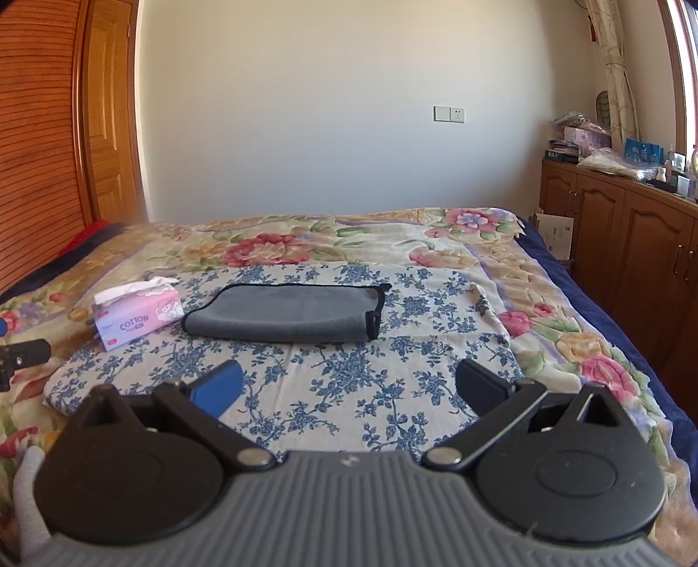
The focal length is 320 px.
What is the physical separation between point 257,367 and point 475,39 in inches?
74.41

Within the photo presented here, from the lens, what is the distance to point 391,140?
1609mm

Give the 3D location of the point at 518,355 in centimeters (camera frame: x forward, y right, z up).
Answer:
(40.9, 24.0, -9.9)

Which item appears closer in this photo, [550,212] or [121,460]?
[121,460]

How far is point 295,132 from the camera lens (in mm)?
1624

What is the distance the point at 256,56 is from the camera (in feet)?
4.680

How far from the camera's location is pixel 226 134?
1641mm

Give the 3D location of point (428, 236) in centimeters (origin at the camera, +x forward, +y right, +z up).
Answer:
(89.8, 22.2, 14.0)

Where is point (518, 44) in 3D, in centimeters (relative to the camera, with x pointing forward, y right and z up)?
(125.6, 94.9, 136.7)

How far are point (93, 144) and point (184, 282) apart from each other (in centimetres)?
145.4

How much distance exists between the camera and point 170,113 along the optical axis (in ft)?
5.188

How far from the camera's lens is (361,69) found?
1.444 metres

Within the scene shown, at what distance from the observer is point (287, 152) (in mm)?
1677

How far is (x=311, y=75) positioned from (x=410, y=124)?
0.602 metres

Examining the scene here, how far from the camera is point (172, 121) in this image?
160.5 centimetres

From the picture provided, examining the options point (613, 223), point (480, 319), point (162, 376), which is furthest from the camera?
point (613, 223)

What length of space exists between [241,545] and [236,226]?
1113 mm

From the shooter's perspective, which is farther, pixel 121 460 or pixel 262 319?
pixel 262 319

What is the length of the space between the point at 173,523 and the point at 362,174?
1.797m

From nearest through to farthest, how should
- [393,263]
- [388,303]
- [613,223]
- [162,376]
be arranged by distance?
[162,376], [388,303], [393,263], [613,223]

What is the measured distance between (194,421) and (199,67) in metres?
2.108

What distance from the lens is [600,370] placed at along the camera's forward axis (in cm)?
36.9

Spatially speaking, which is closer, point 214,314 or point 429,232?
point 214,314
